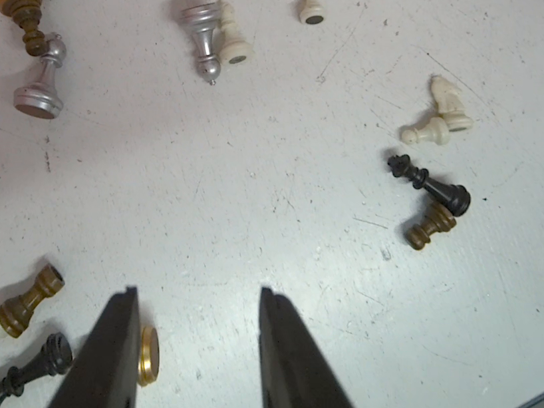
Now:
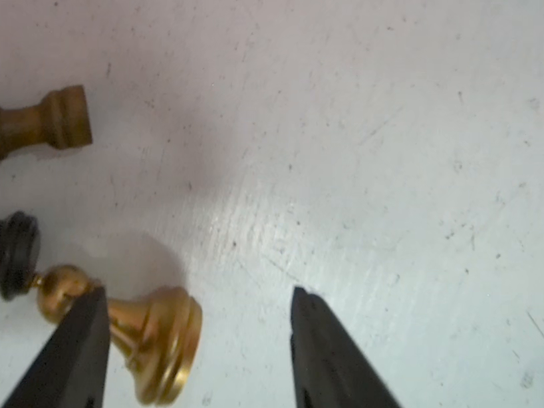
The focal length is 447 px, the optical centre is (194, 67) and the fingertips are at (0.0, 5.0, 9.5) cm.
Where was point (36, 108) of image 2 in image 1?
[34, 286]
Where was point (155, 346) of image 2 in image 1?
[141, 350]
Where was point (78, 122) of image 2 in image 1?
[54, 281]
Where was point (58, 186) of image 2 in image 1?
[64, 313]
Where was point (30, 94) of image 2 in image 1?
[30, 281]
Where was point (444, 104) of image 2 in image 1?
[223, 153]
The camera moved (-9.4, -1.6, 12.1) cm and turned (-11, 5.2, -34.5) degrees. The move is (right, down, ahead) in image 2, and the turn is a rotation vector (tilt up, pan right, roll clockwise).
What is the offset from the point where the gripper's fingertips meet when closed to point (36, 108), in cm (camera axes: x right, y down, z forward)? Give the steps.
Same point in image 1: (34, 286)
Lens distortion: small, but non-square pixels can throw off triangulation
Estimated depth: about 10.0 cm
Right of the camera = (x - centre x) * depth / focal length = (36 - 194) * 10.0 / 447 = -3.5 cm
Down from the camera = (y - centre y) * depth / focal length = (108 - 67) * 10.0 / 447 = 0.9 cm
Offset = (right, down, depth) - fingertips = (-3.5, 0.9, 10.0) - (0.0, 5.0, 9.5) = (-3.5, -4.1, 0.5) cm
If I closed now, would that point be between the fingertips? no
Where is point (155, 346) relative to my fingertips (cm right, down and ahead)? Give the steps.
Same point in image 1: (141, 350)
Lens distortion: small
With the camera's turn undone = (141, 350) rotated by (11, -5.2, 34.5) degrees = (-12, 168)
Shift in y = 168 - 346 = -178 px
Pixels from centre = 168 - 67 = 101 px
Depth = (focal length * move down - pixels from centre * move ahead) / shift = (447 * (-1.6) - 101 * 12.1) / (-178) = (-715.2 - 1222.1) / (-178) = -1937.3 / (-178) = 10.9 cm
Right of the camera: about -1.0 cm
Down from the camera: about 6.4 cm
Offset = (right, down, depth) - fingertips = (-1.0, 6.4, 10.9) - (0.0, 5.0, 9.5) = (-1.0, 1.4, 1.4) cm
If I closed now, would that point be between the fingertips? no
